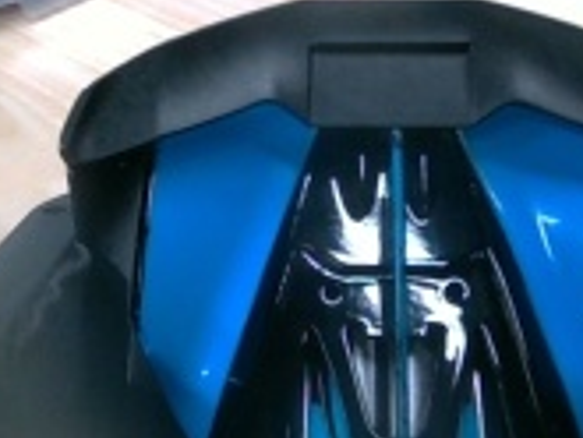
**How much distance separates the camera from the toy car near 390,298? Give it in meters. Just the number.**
0.078

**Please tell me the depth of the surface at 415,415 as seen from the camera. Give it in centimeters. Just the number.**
7.9

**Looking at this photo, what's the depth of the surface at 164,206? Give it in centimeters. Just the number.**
7.6

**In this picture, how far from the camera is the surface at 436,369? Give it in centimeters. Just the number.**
7.9

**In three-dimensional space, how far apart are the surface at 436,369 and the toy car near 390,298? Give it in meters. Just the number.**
0.009

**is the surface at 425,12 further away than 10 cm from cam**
No

